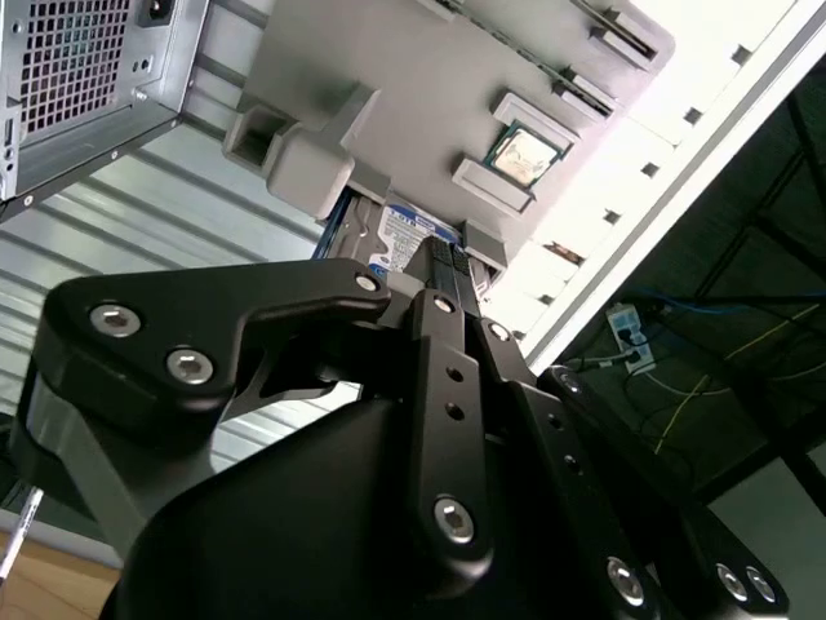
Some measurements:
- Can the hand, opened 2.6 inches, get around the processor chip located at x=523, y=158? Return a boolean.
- true
